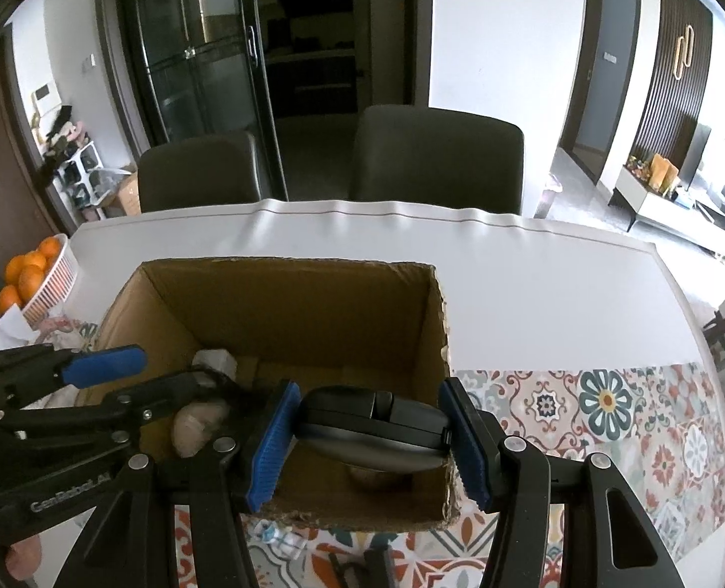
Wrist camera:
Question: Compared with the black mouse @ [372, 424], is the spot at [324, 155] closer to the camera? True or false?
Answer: false

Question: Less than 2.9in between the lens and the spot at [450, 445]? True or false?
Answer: false

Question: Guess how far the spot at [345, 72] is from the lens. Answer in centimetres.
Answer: 236.9cm

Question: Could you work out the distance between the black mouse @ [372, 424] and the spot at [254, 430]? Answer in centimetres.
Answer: 3.6cm

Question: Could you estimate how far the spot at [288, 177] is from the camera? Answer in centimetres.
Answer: 198.5cm

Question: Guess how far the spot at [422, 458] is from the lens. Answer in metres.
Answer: 0.087m

